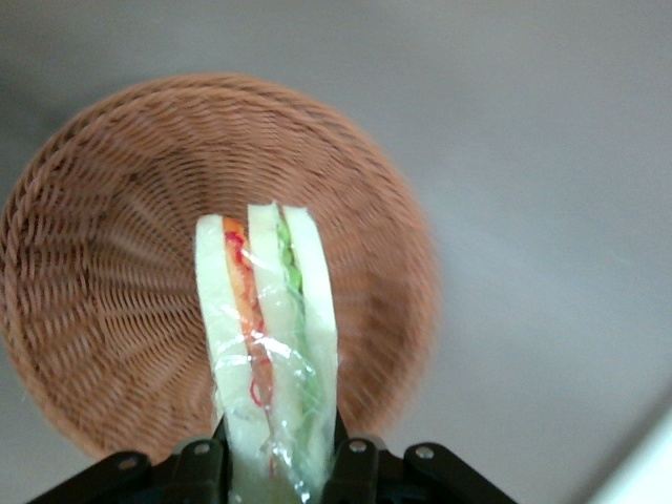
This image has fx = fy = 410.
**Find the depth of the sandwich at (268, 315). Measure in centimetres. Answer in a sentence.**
The range from the camera to the sandwich at (268, 315) is 12.7 cm.

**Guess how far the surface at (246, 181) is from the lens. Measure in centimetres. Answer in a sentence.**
Relative to the camera, the surface at (246, 181) sits at a depth of 28.6 cm.

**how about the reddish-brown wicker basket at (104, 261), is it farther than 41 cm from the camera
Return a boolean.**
false

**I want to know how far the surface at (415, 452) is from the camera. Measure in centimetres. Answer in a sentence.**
In this image, the depth of the surface at (415, 452) is roughly 10.4 cm.

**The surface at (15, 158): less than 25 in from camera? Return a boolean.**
true

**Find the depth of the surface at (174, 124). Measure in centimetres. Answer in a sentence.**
From the viewpoint of this photo, the surface at (174, 124) is 25.7 cm away.

